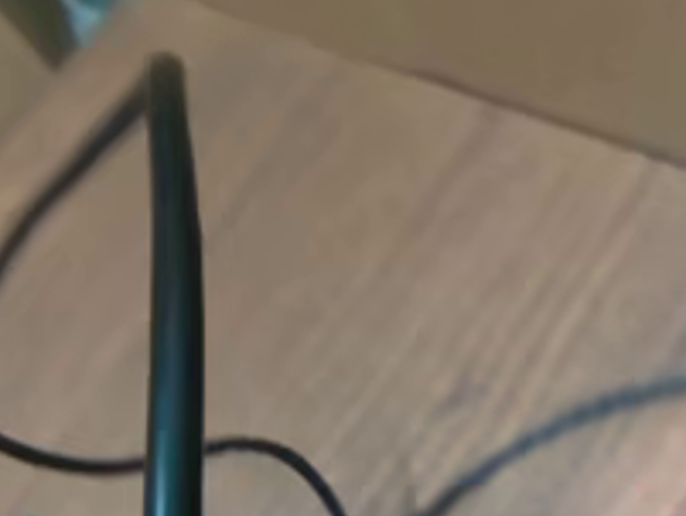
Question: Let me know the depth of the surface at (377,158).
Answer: Roughly 0.486 m

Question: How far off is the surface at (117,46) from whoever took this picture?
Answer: Roughly 0.594 m

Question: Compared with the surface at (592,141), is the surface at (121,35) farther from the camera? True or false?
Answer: True

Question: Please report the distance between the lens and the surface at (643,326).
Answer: Roughly 0.402 m

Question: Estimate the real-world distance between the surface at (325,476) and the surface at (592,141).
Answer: Roughly 0.166 m

